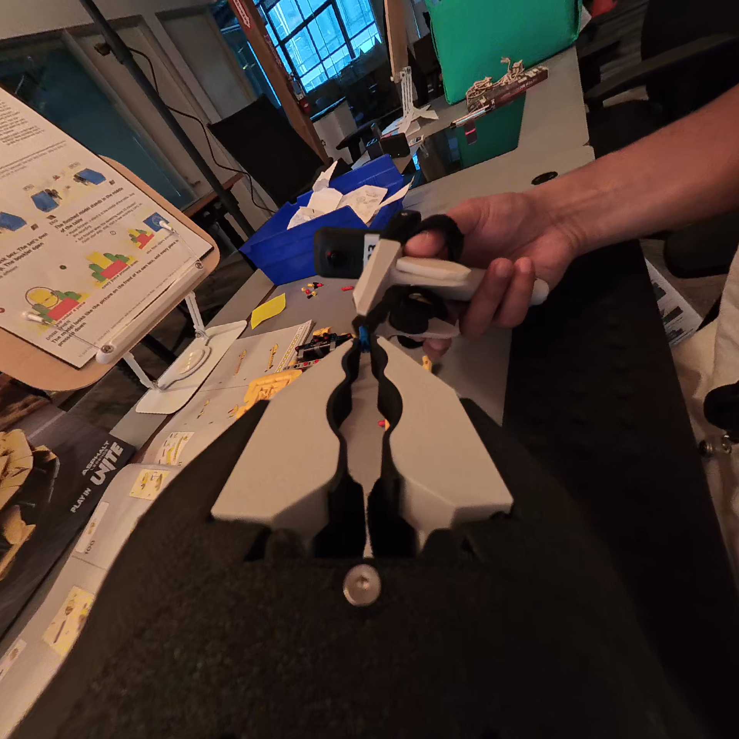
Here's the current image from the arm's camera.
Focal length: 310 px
Query: How far from the spot at pixel (478,4) is the spot at pixel (97,435)?
1. 2503mm 2. 1462mm
Result: 2. 1462mm
Query: By what amount is the spot at pixel (97,435) deeper than the spot at pixel (246,686)?
1. 397mm 2. 105mm 3. 204mm
Result: 1. 397mm
Query: Compared with the spot at pixel (478,4), is the spot at pixel (470,404) closer to the camera?
1. Yes 2. No
Result: 1. Yes
Query: Guess how far the spot at pixel (200,22) is from the lens.
1. 4188mm 2. 2140mm
Result: 1. 4188mm
Query: Let me know whether the spot at pixel (591,7) is farther from the camera than 2000mm.
1. Yes 2. No
Result: 1. Yes
Query: what depth is the spot at pixel (475,90) at
1. 465mm 2. 996mm
Result: 2. 996mm
Query: Judging from the image, how far is the spot at pixel (591,7) from the spot at pixel (475,90)?
1. 4758mm 2. 15268mm 3. 2656mm 4. 8523mm
Result: 1. 4758mm
